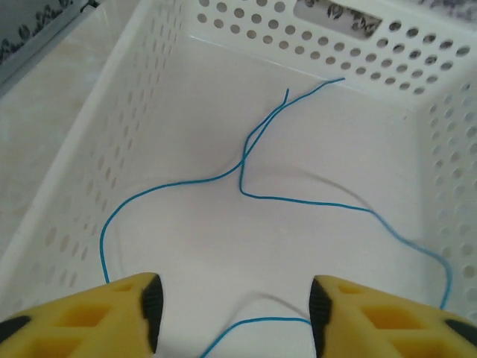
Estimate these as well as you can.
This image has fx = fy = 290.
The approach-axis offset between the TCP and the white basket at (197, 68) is two hundred millimetres.
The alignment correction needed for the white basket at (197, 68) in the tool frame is thirty-three millimetres to the left and forty-eight millimetres up.
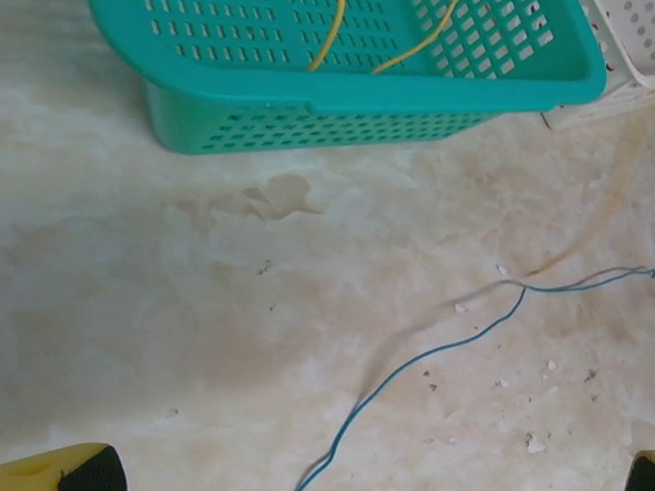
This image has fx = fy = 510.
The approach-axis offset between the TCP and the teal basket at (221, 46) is two hundred forty-nine millimetres.
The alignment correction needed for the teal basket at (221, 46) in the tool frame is eighty-seven millimetres to the left and seventy millimetres up.
